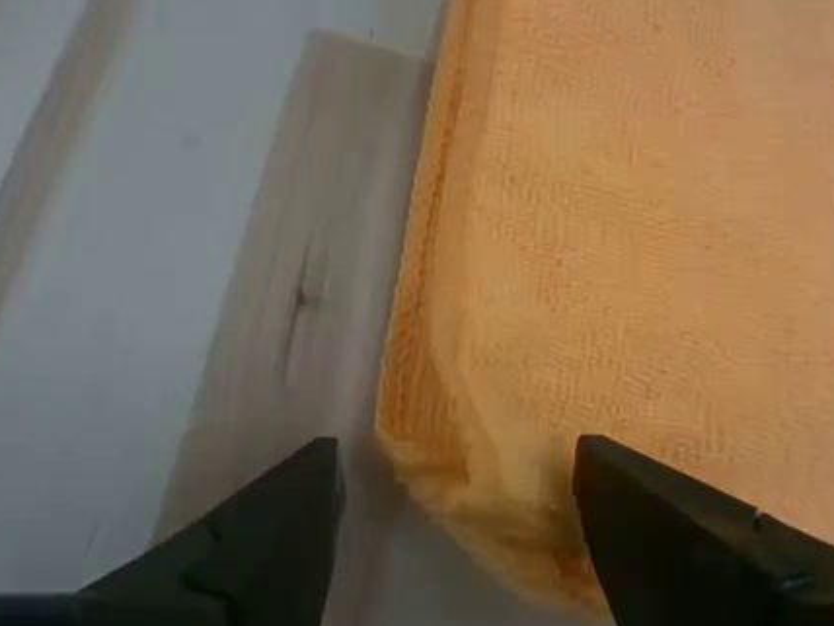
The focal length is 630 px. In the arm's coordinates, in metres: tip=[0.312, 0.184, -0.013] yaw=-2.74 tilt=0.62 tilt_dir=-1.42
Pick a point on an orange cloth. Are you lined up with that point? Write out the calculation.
Orange cloth: at (708, 281)
Going straight down, the gripper lands at: (457, 458)
Offset right in the picture ≈ 0.055 m
Offset up in the picture ≈ 0.037 m
Picture right, in the arm's axes = (cos(yaw), sin(yaw)) = (cos(-2.74), sin(-2.74)) = (-0.920, -0.391)
Picture up, in the arm's axes = (-sin(yaw), cos(yaw)) = (0.391, -0.920)
Move = offset right × picture right + offset up × picture up = 0.055 × (-0.920, -0.391) + 0.037 × (0.391, -0.920) = (-0.036, -0.056) m
Goal = tip + move = (0.312, 0.184) + (-0.036, -0.056) = (0.276, 0.128) m
Length of the move = √((-0.036)² + (-0.056)²) = 0.067 m
Lined up (within 0.02 m)? 0.067 ≥ 0.02, so no
